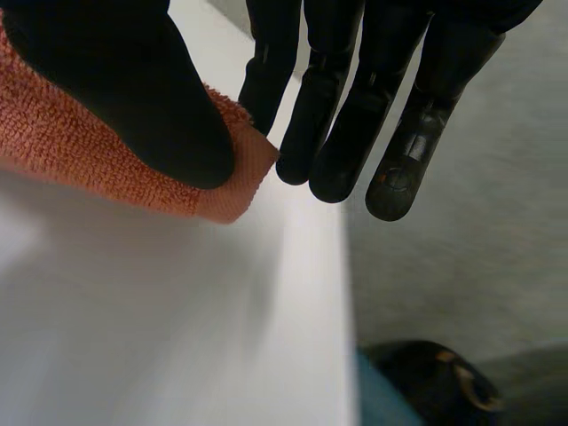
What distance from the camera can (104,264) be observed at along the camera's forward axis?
0.163 metres

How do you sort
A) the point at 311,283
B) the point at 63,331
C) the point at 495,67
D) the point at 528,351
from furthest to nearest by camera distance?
the point at 528,351, the point at 495,67, the point at 311,283, the point at 63,331

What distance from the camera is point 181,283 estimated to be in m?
0.188

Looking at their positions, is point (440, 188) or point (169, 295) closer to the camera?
point (169, 295)

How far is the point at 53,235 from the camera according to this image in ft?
0.501

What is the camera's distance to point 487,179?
683mm

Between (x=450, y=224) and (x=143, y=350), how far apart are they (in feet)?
2.420

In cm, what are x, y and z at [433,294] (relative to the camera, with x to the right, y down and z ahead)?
(38.7, 21.3, 88.2)

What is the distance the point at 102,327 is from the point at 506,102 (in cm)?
68.5

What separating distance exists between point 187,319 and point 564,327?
1.092 meters

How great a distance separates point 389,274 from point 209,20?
67.5 cm

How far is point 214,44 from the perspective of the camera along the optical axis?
451 mm

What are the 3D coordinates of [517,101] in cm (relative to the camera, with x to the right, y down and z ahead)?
(40.5, -18.5, 59.1)

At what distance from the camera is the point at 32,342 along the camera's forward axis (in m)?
0.129

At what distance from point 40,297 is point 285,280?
0.154 m

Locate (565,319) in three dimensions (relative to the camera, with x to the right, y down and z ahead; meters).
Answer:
(0.725, 0.280, 0.881)

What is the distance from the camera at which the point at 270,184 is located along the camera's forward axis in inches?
12.02

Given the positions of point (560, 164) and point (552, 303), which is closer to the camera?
point (560, 164)

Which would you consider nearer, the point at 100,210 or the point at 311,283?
the point at 100,210

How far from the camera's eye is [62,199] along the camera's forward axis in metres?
0.164

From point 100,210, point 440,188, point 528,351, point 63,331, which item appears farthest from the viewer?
point 528,351

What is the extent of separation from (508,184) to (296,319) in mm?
631

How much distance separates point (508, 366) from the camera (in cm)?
102.8
